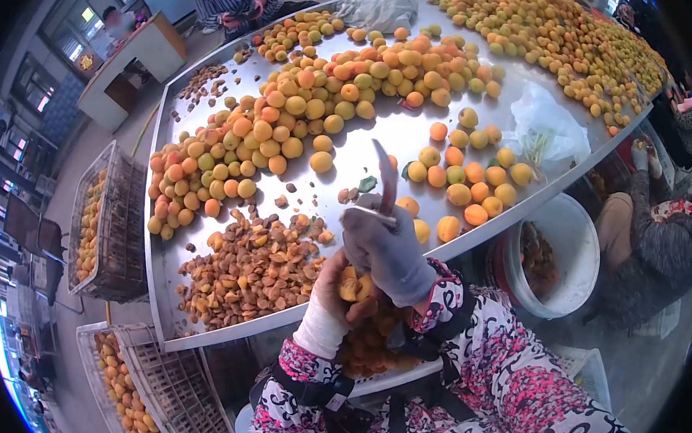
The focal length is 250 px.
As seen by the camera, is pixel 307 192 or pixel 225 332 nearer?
pixel 225 332

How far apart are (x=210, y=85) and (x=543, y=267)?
4.375ft

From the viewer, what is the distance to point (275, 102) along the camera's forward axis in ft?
1.57

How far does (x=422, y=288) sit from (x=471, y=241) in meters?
0.20

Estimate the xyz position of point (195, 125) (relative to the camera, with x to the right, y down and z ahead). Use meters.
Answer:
(-0.503, -0.305, 0.675)

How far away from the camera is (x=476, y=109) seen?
0.54 meters

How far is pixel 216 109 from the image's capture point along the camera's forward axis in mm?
693

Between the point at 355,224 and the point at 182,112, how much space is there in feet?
3.00

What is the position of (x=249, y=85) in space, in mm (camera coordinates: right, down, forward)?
(-326, -446, 708)

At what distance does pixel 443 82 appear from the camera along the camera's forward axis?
1.629 feet

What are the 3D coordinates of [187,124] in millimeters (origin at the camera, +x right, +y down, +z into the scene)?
(-555, -321, 689)

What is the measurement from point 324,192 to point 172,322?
50.2 cm

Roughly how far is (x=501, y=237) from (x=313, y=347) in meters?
0.51

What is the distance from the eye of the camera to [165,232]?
1.702 feet

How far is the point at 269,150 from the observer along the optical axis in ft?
1.65

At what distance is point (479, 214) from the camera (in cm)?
40.0

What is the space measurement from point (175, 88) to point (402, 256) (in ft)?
3.89

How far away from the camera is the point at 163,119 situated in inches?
27.84

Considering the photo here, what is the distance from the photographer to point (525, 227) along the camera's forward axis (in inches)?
24.82
